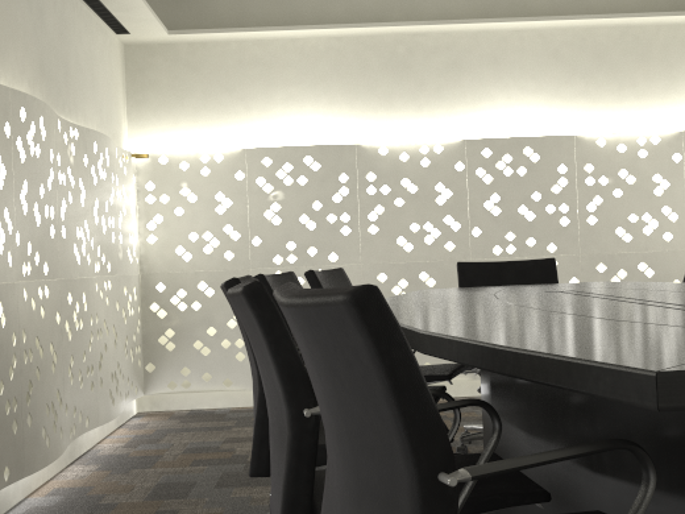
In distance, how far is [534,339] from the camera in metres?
1.70

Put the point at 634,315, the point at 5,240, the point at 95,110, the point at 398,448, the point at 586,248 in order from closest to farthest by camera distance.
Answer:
the point at 398,448
the point at 634,315
the point at 5,240
the point at 95,110
the point at 586,248

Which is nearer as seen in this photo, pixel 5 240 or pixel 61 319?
pixel 5 240

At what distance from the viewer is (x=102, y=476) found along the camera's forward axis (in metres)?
4.49

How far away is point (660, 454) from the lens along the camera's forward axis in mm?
1809

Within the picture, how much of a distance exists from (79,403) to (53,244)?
749 mm

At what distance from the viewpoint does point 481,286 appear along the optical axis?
15.8 ft

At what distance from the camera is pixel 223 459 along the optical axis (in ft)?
15.6

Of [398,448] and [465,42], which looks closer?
[398,448]

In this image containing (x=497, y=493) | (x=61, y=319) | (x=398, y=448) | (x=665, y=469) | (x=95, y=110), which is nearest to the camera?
(x=398, y=448)

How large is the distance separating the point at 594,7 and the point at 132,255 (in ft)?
9.44

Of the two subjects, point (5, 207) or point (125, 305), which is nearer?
point (5, 207)

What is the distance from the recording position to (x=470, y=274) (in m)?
4.82

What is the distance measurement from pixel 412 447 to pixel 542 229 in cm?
516

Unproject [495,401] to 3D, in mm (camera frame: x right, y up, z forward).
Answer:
(368, -346, 2799)

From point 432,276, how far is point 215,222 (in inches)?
47.5

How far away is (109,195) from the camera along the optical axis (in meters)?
5.56

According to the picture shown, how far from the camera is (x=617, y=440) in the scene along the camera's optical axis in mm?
1316

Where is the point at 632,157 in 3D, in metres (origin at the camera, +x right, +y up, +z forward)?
(1.59, 0.54, 6.33)

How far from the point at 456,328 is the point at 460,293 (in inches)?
74.1

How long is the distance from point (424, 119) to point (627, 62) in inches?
46.4

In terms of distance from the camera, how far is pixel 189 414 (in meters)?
6.24

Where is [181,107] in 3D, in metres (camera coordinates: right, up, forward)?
(-0.89, 0.83, 6.46)
